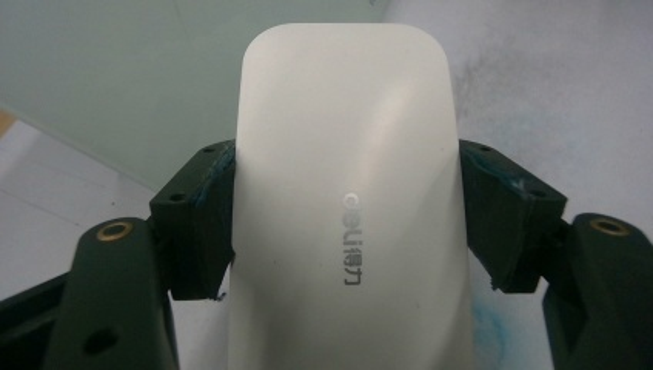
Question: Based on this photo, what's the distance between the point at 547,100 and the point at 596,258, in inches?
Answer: 5.9in.

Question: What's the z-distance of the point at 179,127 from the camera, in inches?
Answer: 5.5in.

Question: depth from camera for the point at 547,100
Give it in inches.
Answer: 7.1in.

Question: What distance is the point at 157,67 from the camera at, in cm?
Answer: 13.2cm.

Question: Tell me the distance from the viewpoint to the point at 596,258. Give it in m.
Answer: 0.061m.

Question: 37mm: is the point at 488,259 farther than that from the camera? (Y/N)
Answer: Y.

